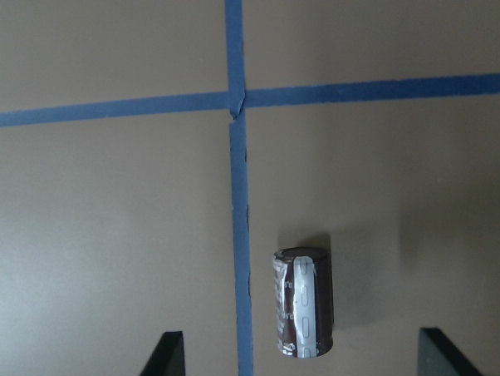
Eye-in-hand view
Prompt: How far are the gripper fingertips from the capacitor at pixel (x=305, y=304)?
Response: 0.033 m, roughly.

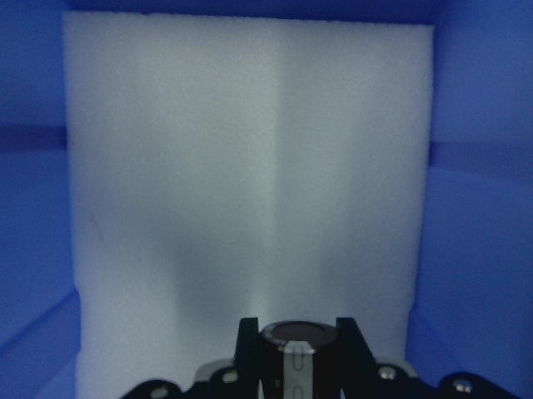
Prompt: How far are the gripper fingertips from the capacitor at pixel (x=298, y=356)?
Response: 0.037 m, roughly.

